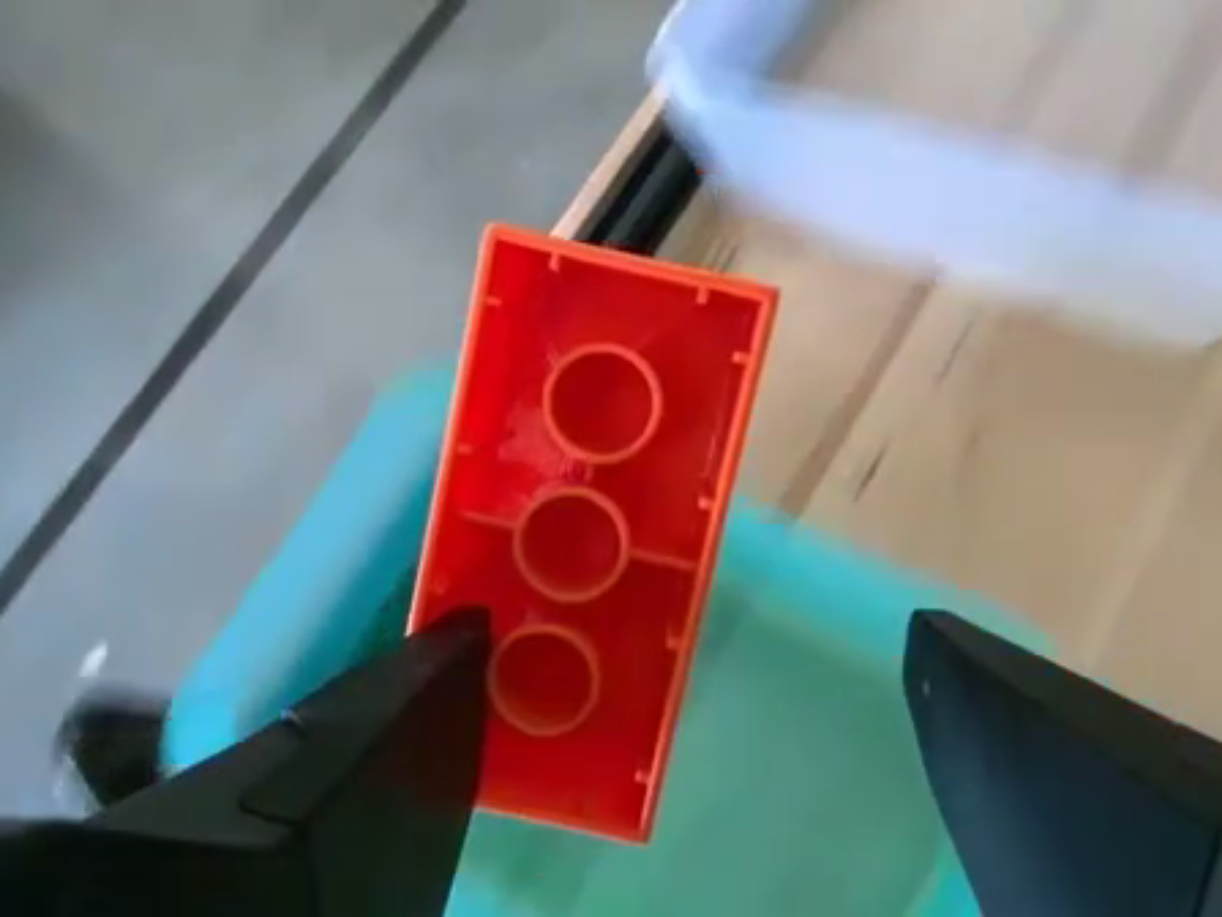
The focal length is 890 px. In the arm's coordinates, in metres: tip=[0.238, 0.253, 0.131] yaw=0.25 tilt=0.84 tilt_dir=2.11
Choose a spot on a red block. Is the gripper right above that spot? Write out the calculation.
Red block: pixel (587, 533)
Going straight down, the gripper lands at: (717, 654)
Offset right in the picture: about -0.012 m
Offset up in the picture: about 0.011 m
Picture right, in the arm's axes = (cos(yaw), sin(yaw)) = (cos(0.25), sin(0.25)) = (0.969, 0.247)
Picture up, in the arm's axes = (-sin(yaw), cos(yaw)) = (-0.247, 0.969)
Move = offset right * picture right + offset up * picture up = -0.012 * (0.969, 0.247) + 0.011 * (-0.247, 0.969) = (-0.014, 0.008) m
Target = tip + move = (0.238, 0.253) + (-0.014, 0.008) = (0.224, 0.261) m
Length of the move = sqrt((-0.014)^2 + 0.008^2) = 0.016 m
Lined up (within 0.02 m)? 0.016 < 0.02, so yes
